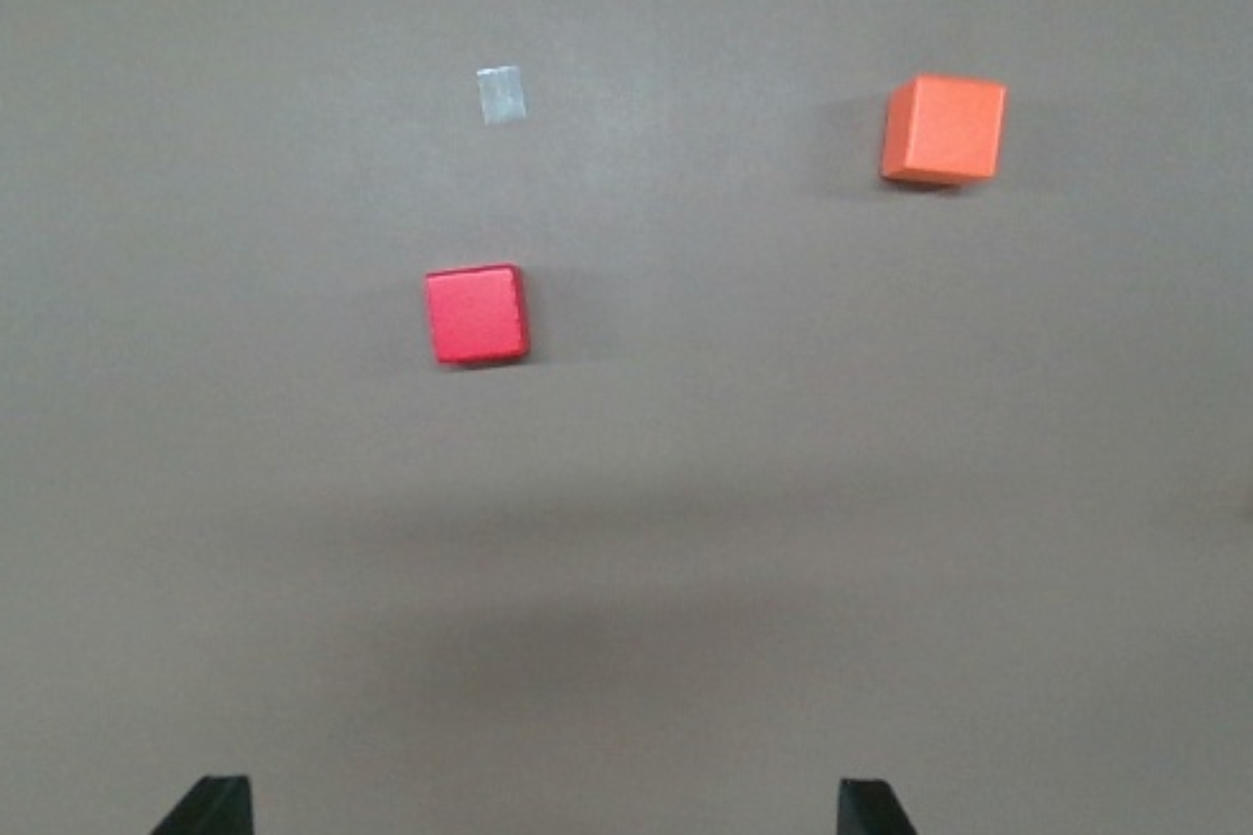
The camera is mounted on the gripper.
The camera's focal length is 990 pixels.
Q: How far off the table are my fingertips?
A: 43.5 centimeters
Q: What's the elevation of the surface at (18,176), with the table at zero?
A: 0.0 centimeters
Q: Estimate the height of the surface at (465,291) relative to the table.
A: 4.2 centimeters
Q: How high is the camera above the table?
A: 58.7 centimeters
